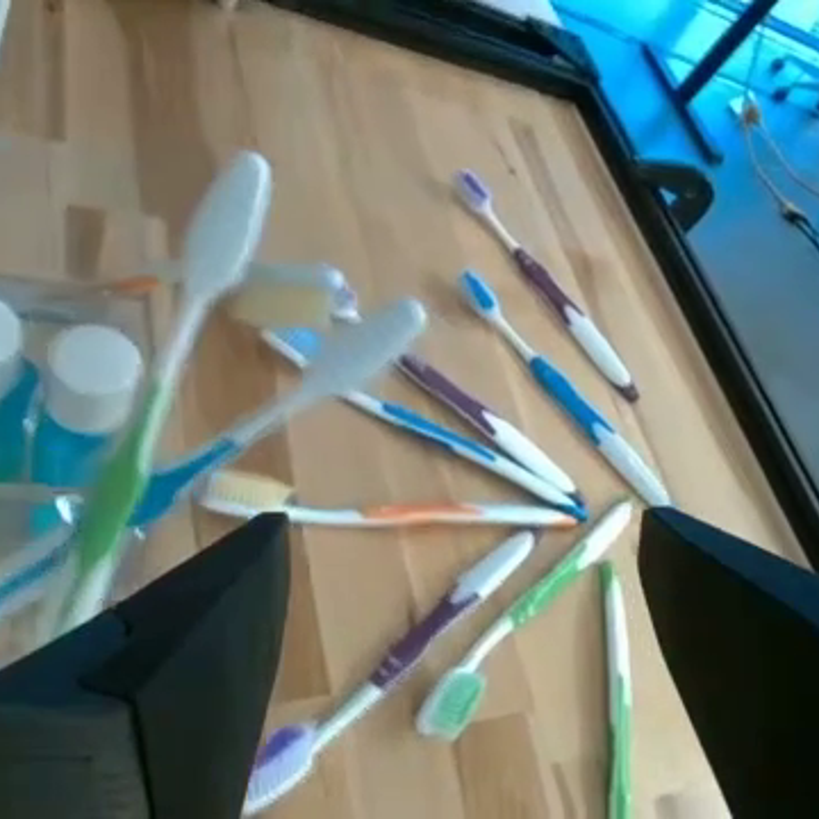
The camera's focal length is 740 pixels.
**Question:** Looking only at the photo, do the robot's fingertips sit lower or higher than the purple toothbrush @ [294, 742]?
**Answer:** higher

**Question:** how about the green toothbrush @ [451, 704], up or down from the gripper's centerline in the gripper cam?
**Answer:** down

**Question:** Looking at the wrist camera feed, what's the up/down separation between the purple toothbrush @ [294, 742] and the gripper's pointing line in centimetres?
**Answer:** 13.8 down

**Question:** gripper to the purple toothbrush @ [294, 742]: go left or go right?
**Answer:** left

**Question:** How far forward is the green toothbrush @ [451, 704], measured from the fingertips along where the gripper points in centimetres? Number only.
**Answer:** 12.7

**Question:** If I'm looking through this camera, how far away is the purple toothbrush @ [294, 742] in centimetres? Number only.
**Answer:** 24.9

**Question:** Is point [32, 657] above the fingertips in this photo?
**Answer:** no

